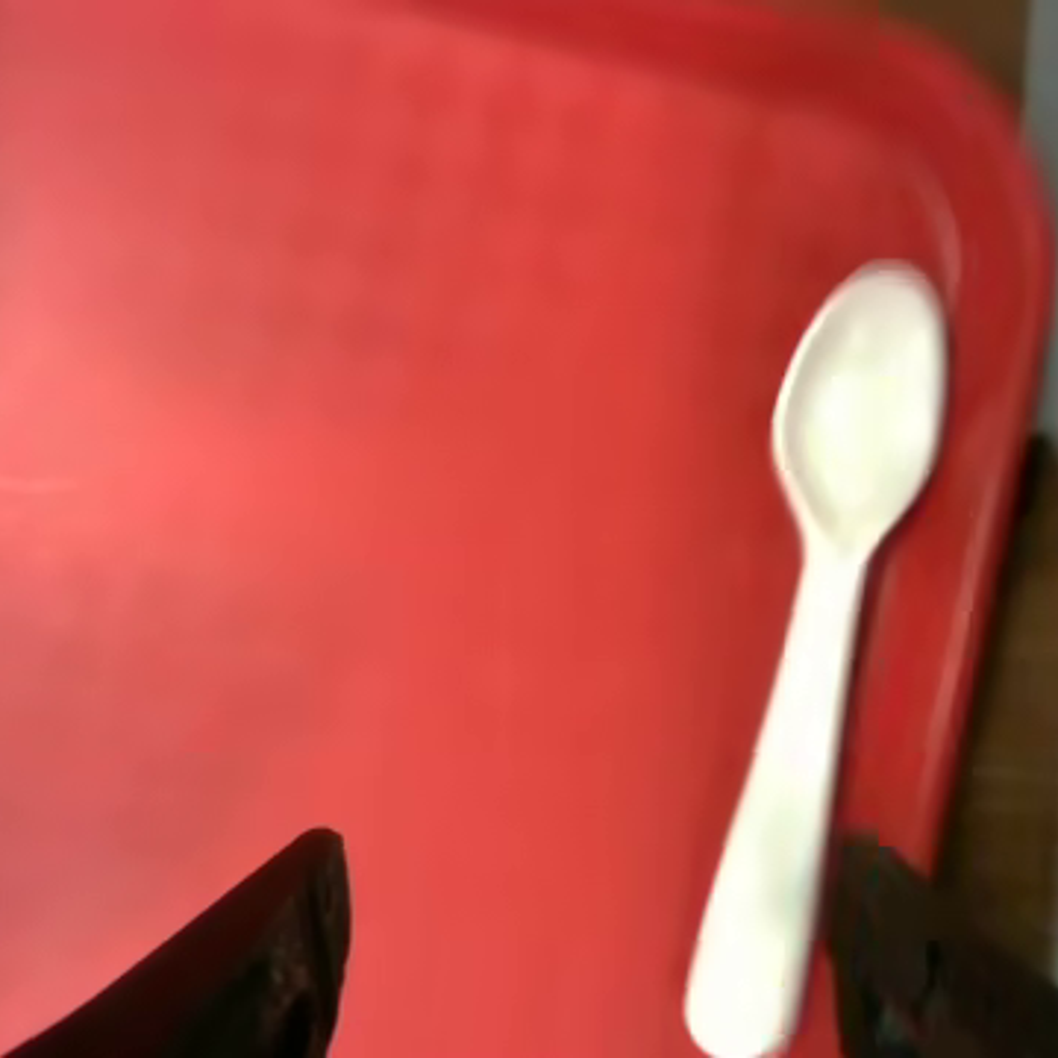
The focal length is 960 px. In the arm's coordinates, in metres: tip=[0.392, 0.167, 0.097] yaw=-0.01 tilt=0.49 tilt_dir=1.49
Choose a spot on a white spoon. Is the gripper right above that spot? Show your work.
White spoon: at (833, 589)
Going straight down, the gripper lands at: (571, 723)
Offset right in the image ~ 0.052 m
Offset up in the image ~ 0.029 m
Image right, in the arm's axes = (cos(yaw), sin(yaw)) = (cos(-0.01), sin(-0.01)) = (1.000, -0.010)
Image up, in the arm's axes = (-sin(yaw), cos(yaw)) = (0.010, 1.000)
Move = offset right * image right + offset up * image up = 0.052 * (1.000, -0.010) + 0.029 * (0.010, 1.000) = (0.052, 0.028) m
New position = tip + move = (0.392, 0.167) + (0.052, 0.028) = (0.444, 0.195) m
Distance to move = sqrt(0.052**2 + 0.028**2) = 0.059 m
Lined up (within 0.02 m)? 0.059 >= 0.02, so no
